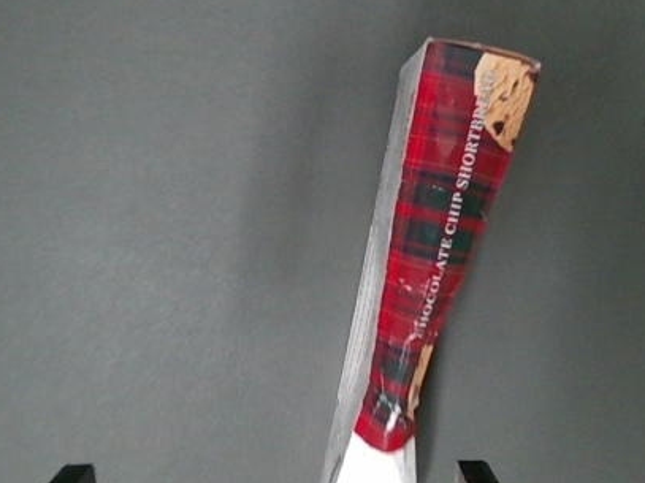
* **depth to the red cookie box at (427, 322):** 8 inches
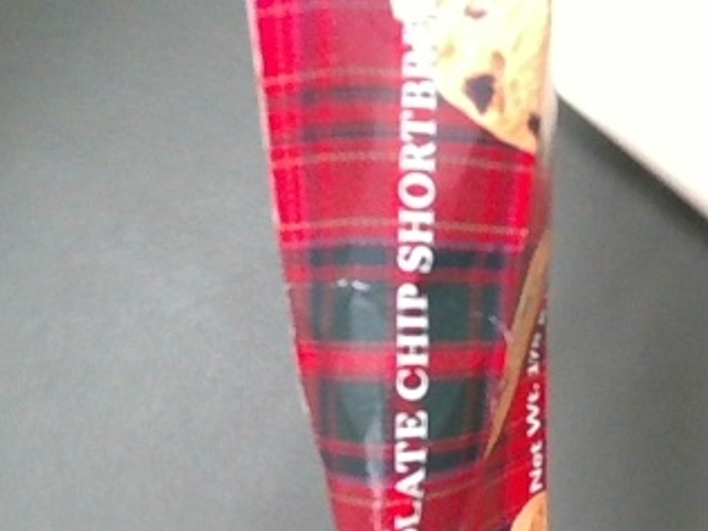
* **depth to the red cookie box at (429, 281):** 4 inches
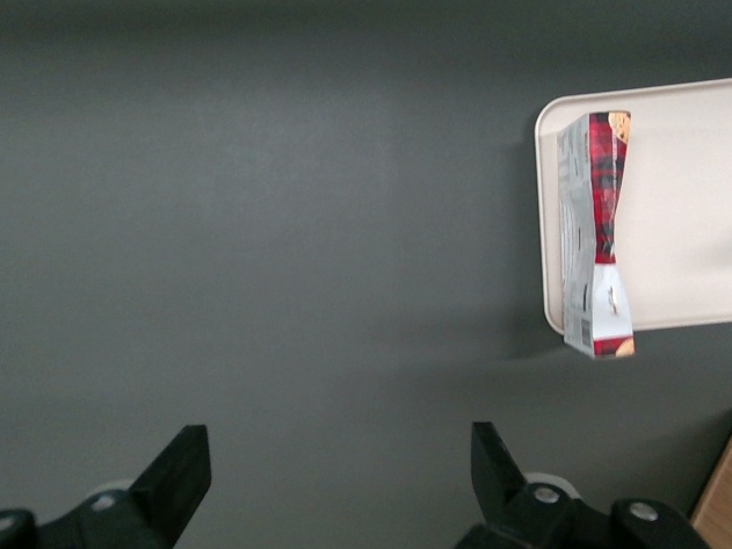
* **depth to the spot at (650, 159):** 19 inches
